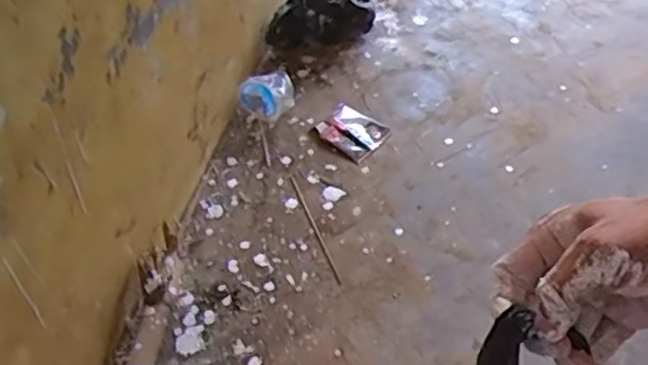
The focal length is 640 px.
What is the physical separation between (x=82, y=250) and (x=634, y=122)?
817 millimetres

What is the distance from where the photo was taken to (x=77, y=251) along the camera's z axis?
60.2cm

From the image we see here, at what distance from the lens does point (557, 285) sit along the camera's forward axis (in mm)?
319

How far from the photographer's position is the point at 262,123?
3.140 ft

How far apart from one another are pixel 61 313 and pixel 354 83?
0.595 m

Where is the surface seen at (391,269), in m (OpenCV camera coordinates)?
(0.083, 0.106, 0.791)

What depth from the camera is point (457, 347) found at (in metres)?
0.734

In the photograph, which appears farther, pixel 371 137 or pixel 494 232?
pixel 371 137

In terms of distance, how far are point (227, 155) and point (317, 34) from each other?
0.920 feet

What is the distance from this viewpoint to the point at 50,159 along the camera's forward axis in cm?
52.2

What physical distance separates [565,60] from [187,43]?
0.662 meters

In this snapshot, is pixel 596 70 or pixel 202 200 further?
pixel 596 70

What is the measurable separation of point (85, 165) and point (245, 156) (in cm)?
36.3

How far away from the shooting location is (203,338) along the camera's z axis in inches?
28.65

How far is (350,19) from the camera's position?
1073 millimetres

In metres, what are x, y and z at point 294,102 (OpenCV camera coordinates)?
(-0.045, -0.121, 0.974)

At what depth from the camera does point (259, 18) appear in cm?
99.3

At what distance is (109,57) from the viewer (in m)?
0.591

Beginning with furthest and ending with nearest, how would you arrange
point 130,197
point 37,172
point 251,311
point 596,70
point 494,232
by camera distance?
1. point 596,70
2. point 494,232
3. point 251,311
4. point 130,197
5. point 37,172

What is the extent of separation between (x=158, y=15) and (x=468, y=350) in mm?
502

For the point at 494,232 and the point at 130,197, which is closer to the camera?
the point at 130,197

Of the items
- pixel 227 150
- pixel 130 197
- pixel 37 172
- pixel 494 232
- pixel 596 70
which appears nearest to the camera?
pixel 37 172

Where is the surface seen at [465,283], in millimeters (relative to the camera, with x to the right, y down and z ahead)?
(174, 124, 789)
